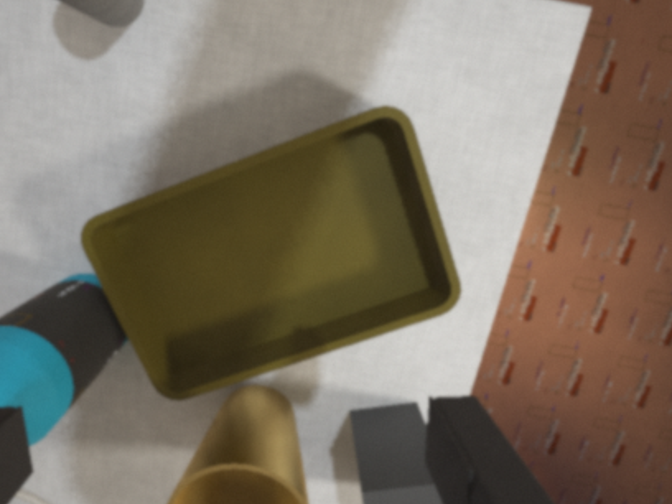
<question>Can you tell how far the surface at (513, 310) is from the camera (mm)? Leave out the unit.</question>
<answer>1057</answer>
<question>Can you tell how far the block at (397, 478) is from the camera (mm)? Leave out the unit.</question>
<answer>261</answer>
<question>Can you tell how far the bottle at (17, 366) is from the camera (mm)? Leave out the unit.</question>
<answer>193</answer>
<question>Can you tell how far the cup at (244, 494) is from the camera (mm)? Leave out the unit.</question>
<answer>294</answer>
<question>Can you tell how far the tray at (277, 256) is from the camera (mm)? Leave out the unit.</question>
<answer>292</answer>
